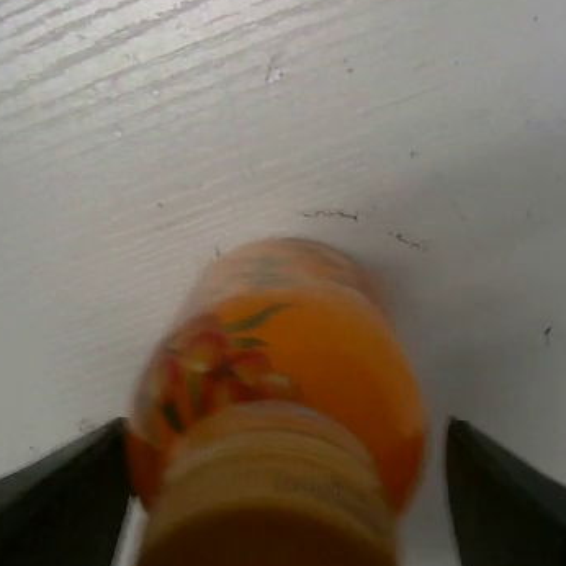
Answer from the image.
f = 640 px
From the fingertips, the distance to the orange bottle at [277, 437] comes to 6 centimeters.
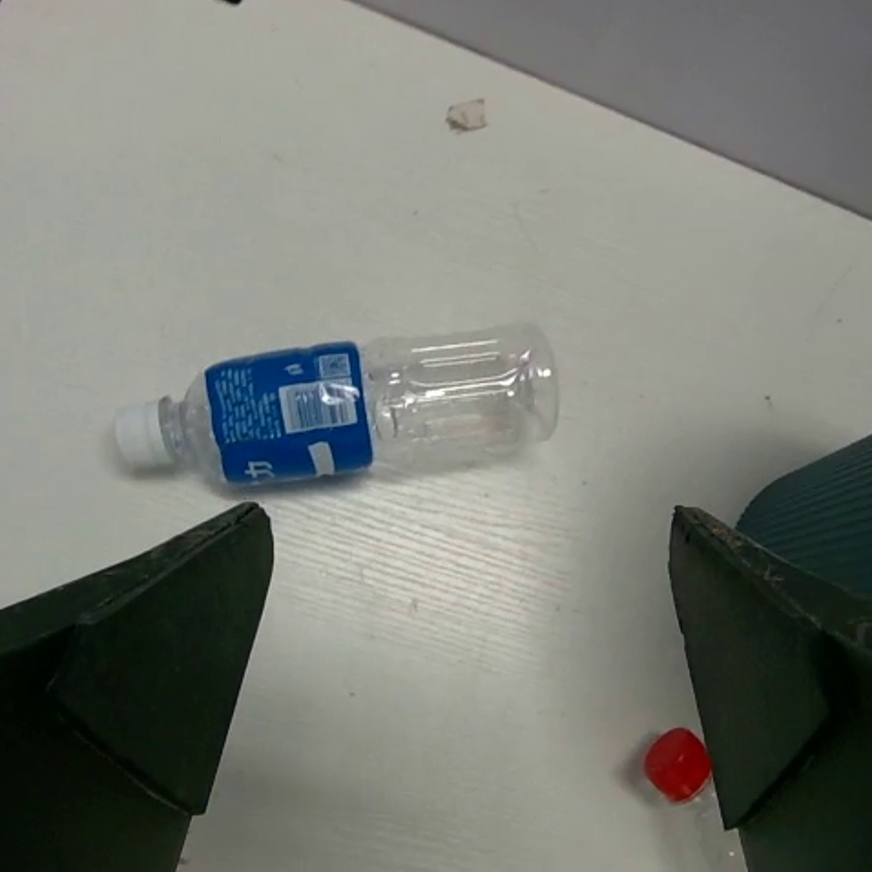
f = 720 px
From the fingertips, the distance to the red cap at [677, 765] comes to 25 centimeters.
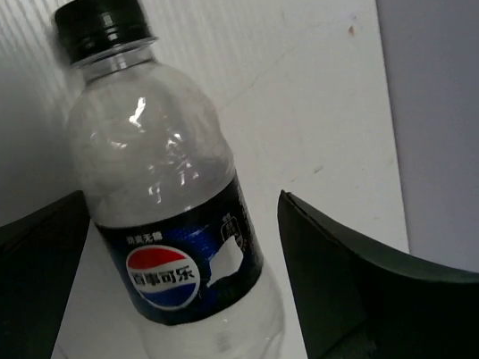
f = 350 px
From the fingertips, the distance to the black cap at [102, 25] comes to 7 centimeters.
